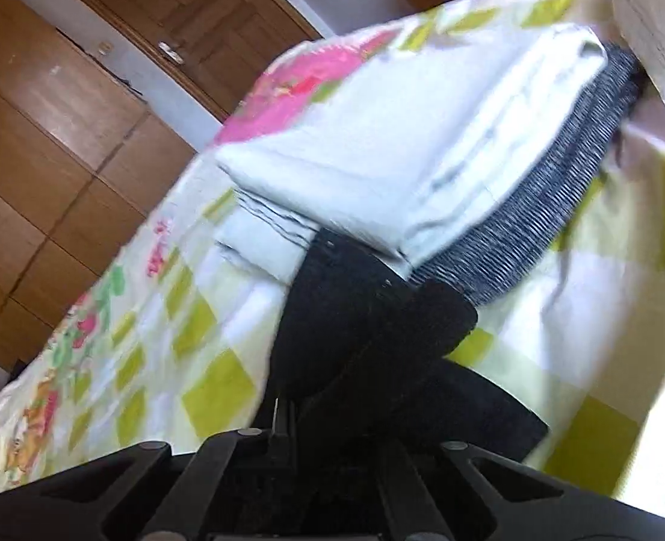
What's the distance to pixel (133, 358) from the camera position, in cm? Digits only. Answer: 47.2
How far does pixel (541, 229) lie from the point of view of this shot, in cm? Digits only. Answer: 19.4
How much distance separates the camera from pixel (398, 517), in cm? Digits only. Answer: 6.1
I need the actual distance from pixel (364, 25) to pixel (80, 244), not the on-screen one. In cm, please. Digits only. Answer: 193.0
